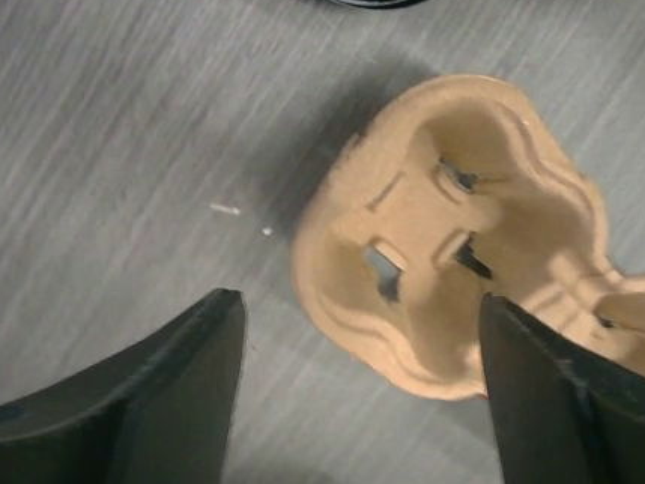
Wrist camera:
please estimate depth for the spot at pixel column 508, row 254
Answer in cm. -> 23 centimetres
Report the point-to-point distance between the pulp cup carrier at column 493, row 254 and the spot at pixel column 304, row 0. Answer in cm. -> 12 centimetres
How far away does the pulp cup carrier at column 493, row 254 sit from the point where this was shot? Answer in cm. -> 24 centimetres
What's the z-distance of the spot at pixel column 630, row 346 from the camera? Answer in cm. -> 28 centimetres
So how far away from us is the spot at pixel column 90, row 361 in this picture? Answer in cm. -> 23 centimetres
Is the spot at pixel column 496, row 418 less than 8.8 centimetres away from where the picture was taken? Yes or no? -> no
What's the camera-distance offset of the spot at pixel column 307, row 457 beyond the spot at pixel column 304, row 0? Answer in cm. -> 6 centimetres
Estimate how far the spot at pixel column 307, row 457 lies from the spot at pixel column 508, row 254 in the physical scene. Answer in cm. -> 13 centimetres
